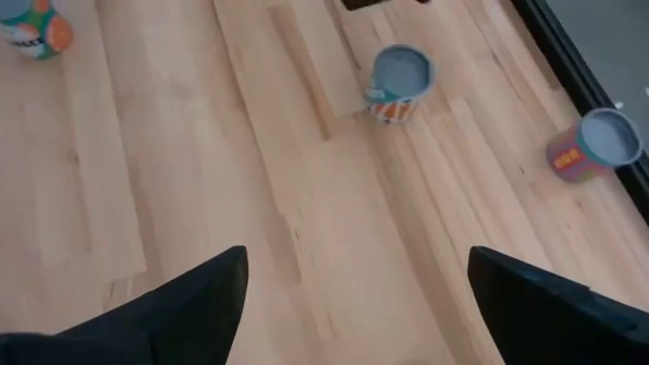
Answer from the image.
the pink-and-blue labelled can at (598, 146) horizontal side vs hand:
Right.
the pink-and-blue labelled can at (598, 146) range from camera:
36 cm.
